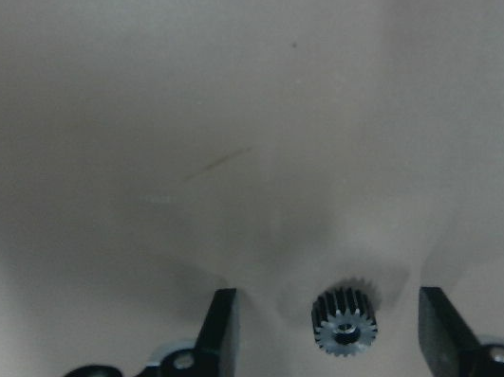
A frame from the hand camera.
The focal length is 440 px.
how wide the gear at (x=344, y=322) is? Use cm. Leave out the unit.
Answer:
2.1
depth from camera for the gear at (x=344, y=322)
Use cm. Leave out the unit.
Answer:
14.6
